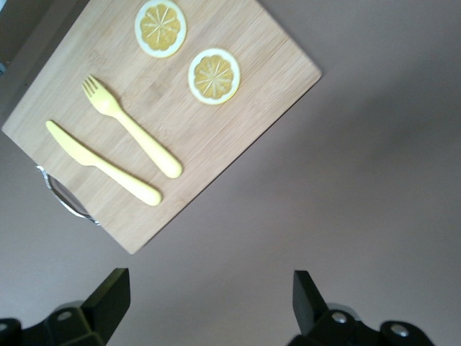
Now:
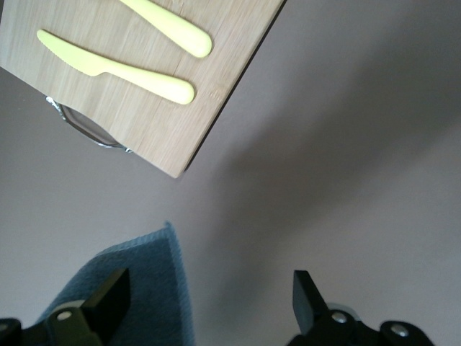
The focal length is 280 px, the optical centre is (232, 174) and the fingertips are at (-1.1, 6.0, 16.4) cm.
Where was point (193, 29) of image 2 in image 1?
[169, 158]
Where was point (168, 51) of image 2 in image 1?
[148, 165]
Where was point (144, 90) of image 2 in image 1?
[121, 186]
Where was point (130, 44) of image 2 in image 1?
[120, 151]
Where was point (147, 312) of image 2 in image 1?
out of view
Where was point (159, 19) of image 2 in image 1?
[146, 143]
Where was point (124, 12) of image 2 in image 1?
[121, 129]
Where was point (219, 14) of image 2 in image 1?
[192, 152]
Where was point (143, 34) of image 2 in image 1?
[132, 148]
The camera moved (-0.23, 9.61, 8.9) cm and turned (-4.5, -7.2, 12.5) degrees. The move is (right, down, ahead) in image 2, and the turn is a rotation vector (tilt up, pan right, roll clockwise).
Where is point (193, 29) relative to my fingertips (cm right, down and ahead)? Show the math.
Same point in image 1: (169, 158)
Lens distortion: small
Corrected for the turn = (169, 158) rotated by (4.5, 7.2, -12.5) degrees = (200, 147)
Disparity in y = 147 - 29 = 118 px
Pixels from centre = 147 - 174 = -27 px
Depth = (focal length * move down - pixels from centre * move ahead) / disparity = (280 * 9.61 - (-27) * 8.9) / 118 = (2690.8 - (-240.3)) / 118 = 2931.1 / 118 = 24.8 cm
Right of the camera = (x - centre x) * depth / focal length = (193 - 232) * 24.8 / 280 = -3.5 cm
Down from the camera = (y - centre y) * depth / focal length = (29 - 174) * 24.8 / 280 = -12.8 cm
Offset = (right, down, depth) - fingertips = (-3.5, -12.8, 24.8) - (-1.1, 6.0, 16.4) = (-2.4, -18.8, 8.4) cm
Between the fingers? no
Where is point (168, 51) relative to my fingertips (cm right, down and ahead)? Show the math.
Same point in image 1: (148, 165)
Lens distortion: small
Corrected for the turn = (148, 165) rotated by (4.5, 7.2, -12.5) degrees = (182, 158)
Disparity in y = 158 - 51 = 107 px
Pixels from centre = 158 - 174 = -16 px
Depth = (focal length * move down - pixels from centre * move ahead) / disparity = (280 * 9.61 - (-16) * 8.9) / 107 = (2690.8 - (-142.4)) / 107 = 2833.2 / 107 = 26.5 cm
Right of the camera = (x - centre x) * depth / focal length = (168 - 232) * 26.5 / 280 = -6.1 cm
Down from the camera = (y - centre y) * depth / focal length = (51 - 174) * 26.5 / 280 = -11.6 cm
Offset = (right, down, depth) - fingertips = (-6.1, -11.6, 26.5) - (-1.1, 6.0, 16.4) = (-5.0, -17.6, 10.1) cm
Between the fingers? no
